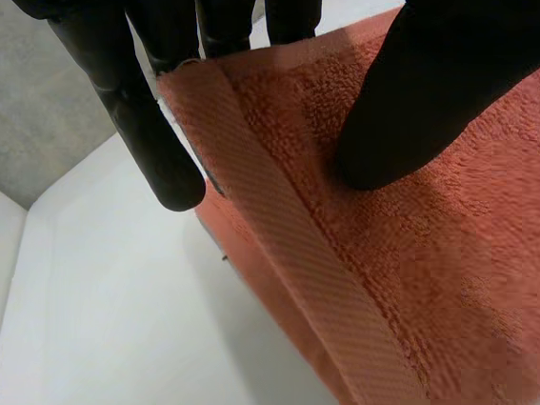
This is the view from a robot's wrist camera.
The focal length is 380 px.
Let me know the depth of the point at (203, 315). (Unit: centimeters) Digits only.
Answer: 23.8
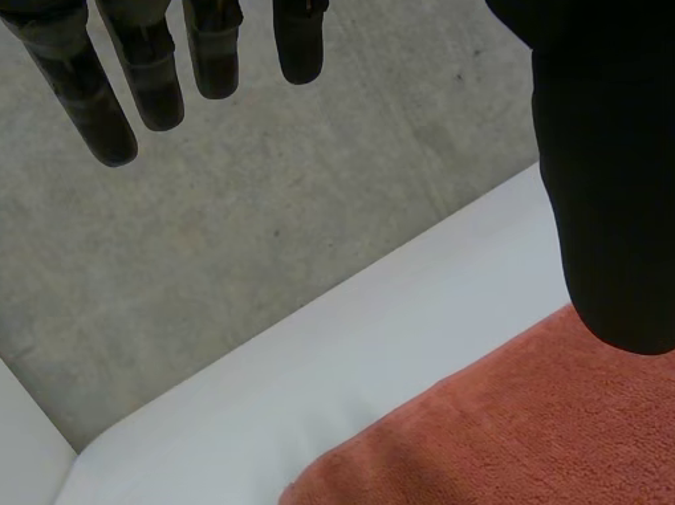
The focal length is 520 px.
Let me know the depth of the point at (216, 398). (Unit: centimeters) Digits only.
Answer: 53.0
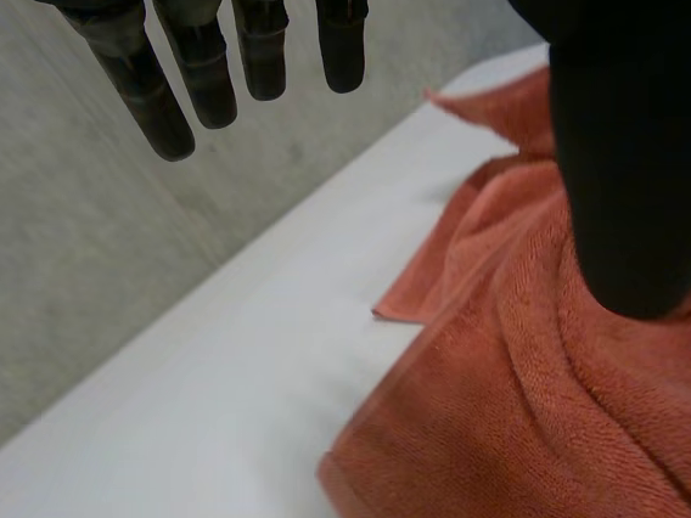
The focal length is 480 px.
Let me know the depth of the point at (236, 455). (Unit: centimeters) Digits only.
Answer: 34.8
